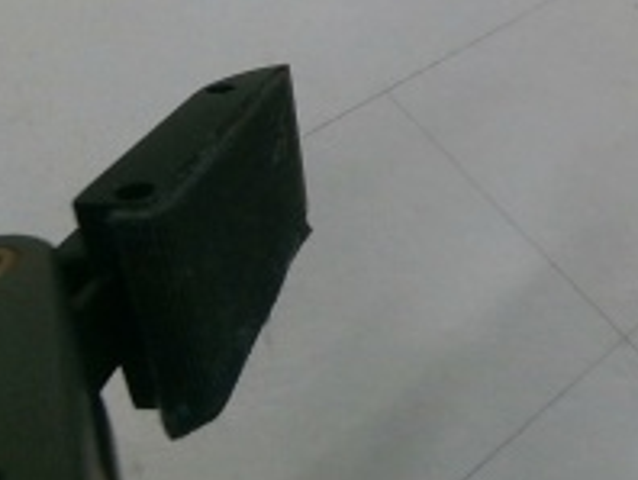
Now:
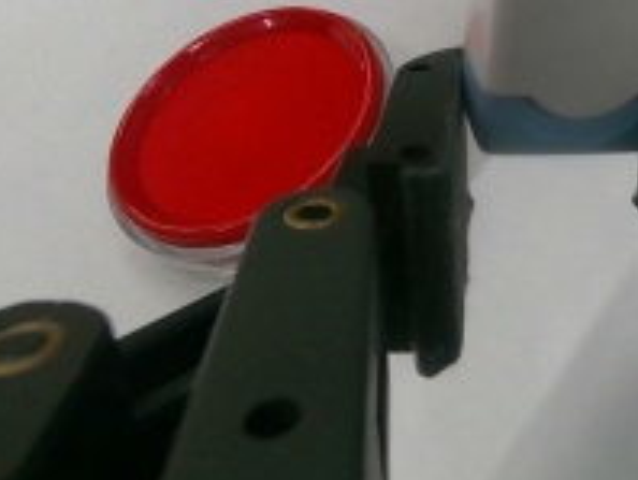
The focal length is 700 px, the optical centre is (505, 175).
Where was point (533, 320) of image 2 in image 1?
out of view
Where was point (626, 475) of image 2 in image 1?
out of view
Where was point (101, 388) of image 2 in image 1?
on the gripper
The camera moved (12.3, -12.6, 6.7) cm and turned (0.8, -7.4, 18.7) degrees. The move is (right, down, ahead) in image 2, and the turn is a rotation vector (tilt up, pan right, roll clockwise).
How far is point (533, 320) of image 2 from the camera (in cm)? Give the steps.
Match in image 1: out of view, so can't triangulate
Depth by eye ≈ 14.6 cm
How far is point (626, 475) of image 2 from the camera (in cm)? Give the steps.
Match in image 1: out of view, so can't triangulate
Depth by eye ≈ 12.5 cm
